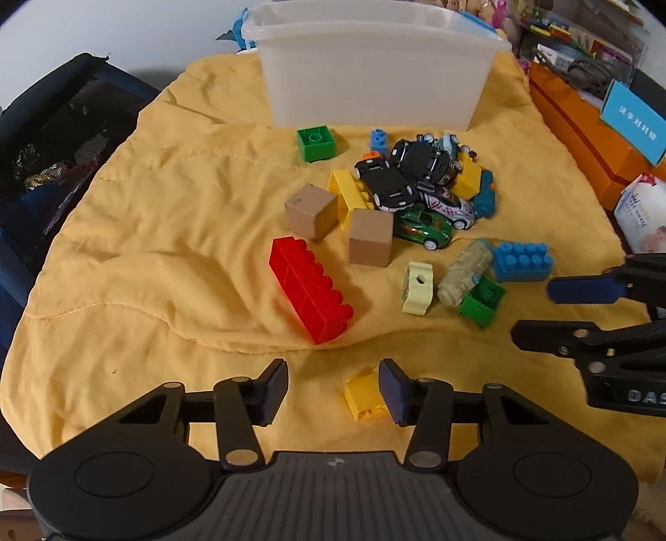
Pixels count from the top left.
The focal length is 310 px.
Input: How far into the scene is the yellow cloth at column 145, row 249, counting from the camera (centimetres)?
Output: 23.9
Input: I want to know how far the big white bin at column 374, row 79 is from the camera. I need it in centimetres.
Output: 26.2
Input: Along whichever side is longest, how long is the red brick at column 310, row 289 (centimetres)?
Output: 7.8
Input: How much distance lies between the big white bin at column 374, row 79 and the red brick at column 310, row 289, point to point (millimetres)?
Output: 238
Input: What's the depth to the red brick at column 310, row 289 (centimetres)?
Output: 19.2
